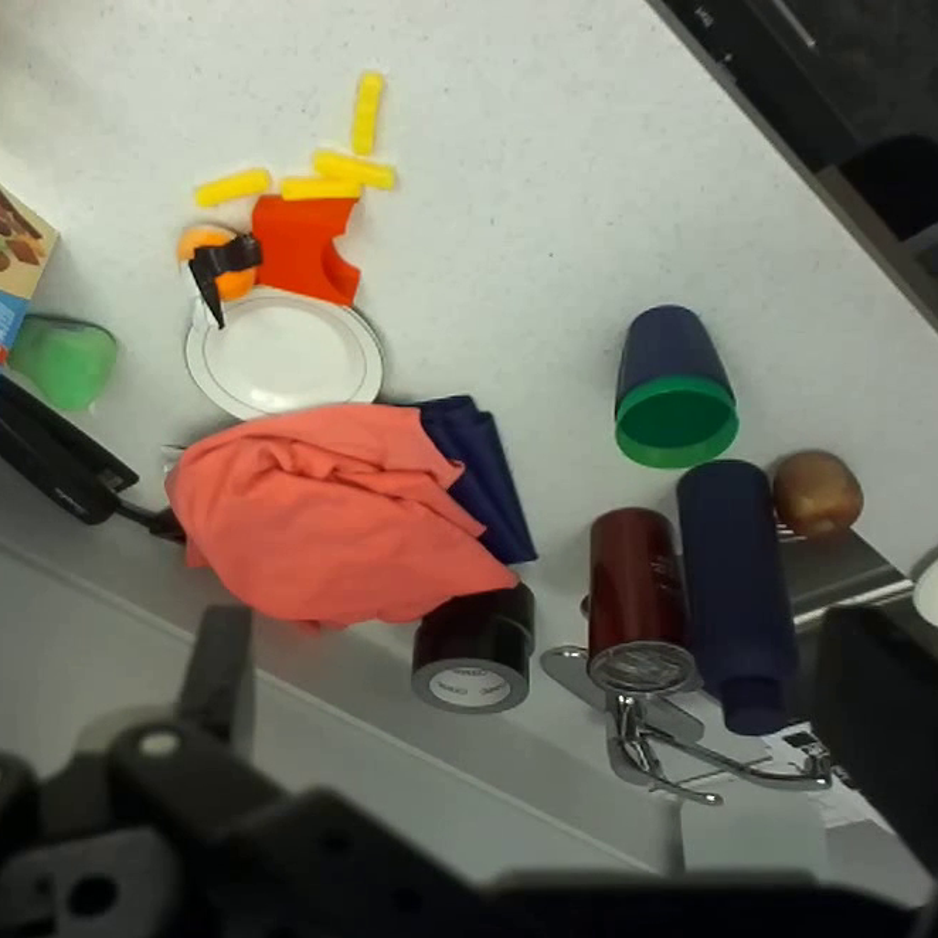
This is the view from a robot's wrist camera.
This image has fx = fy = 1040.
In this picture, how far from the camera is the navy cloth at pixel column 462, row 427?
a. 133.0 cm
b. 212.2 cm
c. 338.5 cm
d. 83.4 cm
d
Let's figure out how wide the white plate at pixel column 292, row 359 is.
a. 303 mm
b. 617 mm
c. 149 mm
c
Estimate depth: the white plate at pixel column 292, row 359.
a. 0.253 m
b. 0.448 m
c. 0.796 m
c
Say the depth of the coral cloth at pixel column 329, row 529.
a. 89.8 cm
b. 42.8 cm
a
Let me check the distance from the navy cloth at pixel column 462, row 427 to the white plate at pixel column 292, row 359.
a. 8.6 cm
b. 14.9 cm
b
